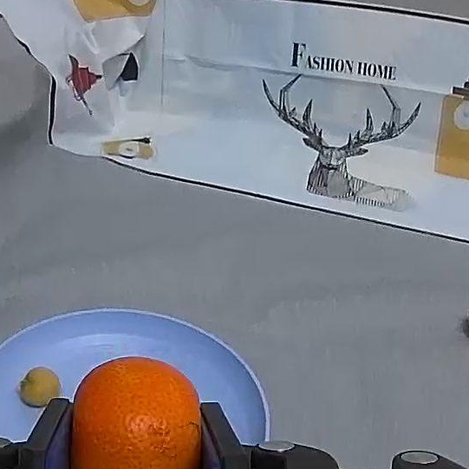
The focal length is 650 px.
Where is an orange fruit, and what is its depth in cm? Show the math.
Location: (134, 432)
Opposite edges: (72, 437), (199, 437)
Span in the image = 199 - 72 = 127 px
Actual span ≈ 2.5 cm
Distance = focal length × actual span / span in the image = 650 × 2.5 / 127 = 12.8 cm
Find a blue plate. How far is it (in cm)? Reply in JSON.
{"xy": [72, 346], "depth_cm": 46.6}
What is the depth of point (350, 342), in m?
0.487
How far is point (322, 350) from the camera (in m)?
0.481
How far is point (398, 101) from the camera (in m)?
0.696
